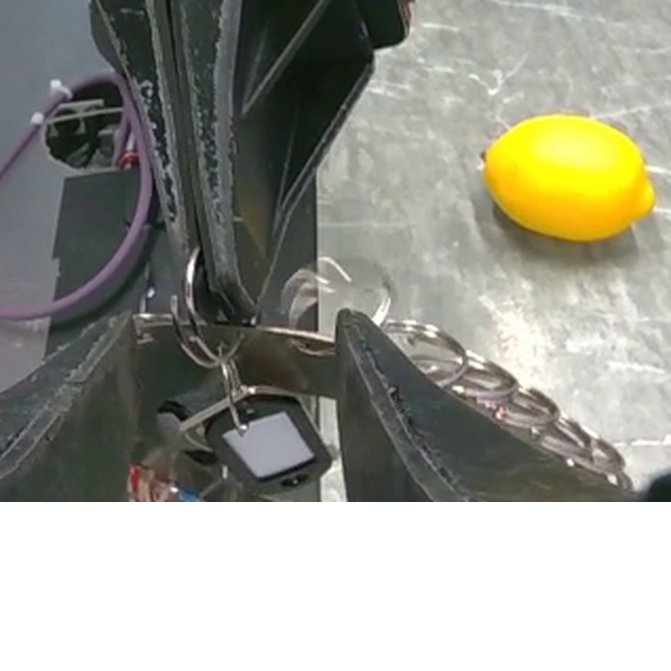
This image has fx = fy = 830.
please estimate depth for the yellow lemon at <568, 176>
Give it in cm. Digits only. 43.4
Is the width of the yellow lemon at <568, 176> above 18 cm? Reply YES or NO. NO
